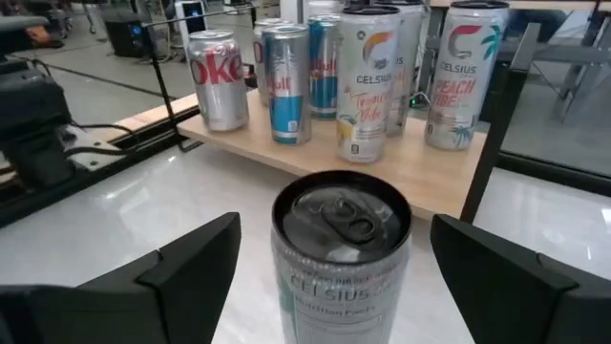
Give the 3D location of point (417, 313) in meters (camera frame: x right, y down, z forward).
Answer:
(0.089, 0.116, 0.256)

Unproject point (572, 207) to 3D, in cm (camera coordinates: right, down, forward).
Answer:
(30.7, 4.1, 36.1)

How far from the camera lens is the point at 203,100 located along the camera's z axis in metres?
0.406

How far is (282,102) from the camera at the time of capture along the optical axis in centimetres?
36.5

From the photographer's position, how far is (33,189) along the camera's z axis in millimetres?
384

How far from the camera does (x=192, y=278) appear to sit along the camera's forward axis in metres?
0.072

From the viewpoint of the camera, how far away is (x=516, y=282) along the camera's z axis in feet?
0.228

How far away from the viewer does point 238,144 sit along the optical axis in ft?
1.332

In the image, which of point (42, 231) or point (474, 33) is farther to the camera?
point (42, 231)

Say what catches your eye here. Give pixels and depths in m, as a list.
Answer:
- blue-and-silver can [285, 83]: 0.351 m

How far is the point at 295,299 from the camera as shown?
0.431ft

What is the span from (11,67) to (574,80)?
12.562 ft

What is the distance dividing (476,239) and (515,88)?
17.0 centimetres

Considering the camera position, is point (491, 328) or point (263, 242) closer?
point (491, 328)

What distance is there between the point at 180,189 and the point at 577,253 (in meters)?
0.448

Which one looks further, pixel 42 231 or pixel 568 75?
pixel 568 75

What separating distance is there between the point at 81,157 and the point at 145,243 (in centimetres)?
20.6

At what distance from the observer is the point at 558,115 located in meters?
2.698
